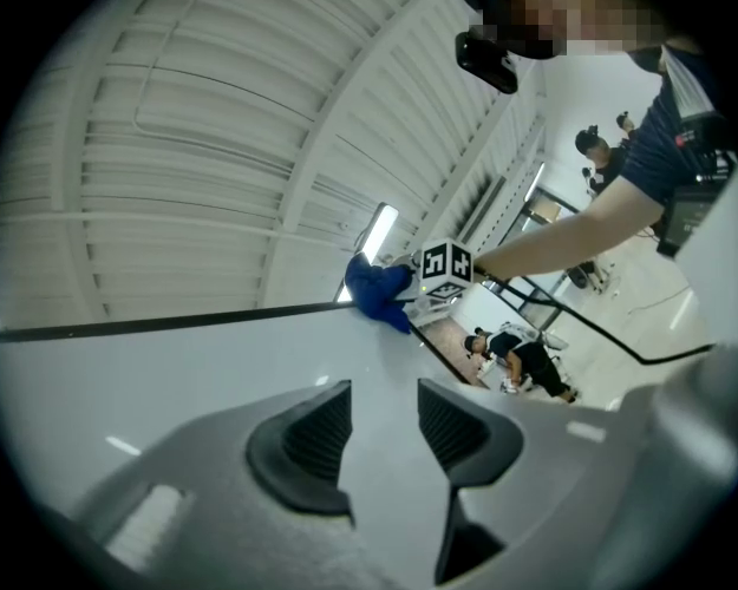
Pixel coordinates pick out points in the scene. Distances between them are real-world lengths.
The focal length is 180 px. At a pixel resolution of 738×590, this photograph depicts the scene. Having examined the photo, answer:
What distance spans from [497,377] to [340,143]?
3976 millimetres

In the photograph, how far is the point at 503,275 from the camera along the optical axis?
0.26 m

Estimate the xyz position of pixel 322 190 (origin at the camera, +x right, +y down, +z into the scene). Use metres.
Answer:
(-0.375, -0.836, 1.307)

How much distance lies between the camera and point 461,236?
2862 millimetres

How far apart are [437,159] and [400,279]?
7.036ft

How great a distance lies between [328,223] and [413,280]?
144.2 cm

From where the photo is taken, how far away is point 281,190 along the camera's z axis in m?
1.16

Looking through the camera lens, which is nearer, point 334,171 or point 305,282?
point 334,171

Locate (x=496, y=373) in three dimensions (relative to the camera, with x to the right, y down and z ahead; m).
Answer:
(2.302, 1.436, 2.663)

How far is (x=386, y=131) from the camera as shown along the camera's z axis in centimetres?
121.1

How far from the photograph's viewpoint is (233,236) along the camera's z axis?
1182mm

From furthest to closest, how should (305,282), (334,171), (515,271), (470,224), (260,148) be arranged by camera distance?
(470,224)
(305,282)
(334,171)
(260,148)
(515,271)

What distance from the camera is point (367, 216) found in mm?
1746

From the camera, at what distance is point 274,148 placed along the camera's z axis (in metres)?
0.93

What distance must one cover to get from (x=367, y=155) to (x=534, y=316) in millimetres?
5184

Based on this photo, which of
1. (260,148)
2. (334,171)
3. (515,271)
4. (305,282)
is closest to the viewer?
(515,271)

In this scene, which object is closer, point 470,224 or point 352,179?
point 352,179

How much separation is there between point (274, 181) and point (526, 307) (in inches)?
221.31

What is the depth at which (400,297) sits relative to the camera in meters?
0.33

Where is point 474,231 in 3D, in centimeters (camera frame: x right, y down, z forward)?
(181.1, -111.0, 274.1)

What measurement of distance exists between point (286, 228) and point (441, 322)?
12.498 ft

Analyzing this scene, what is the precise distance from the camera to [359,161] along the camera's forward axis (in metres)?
1.30
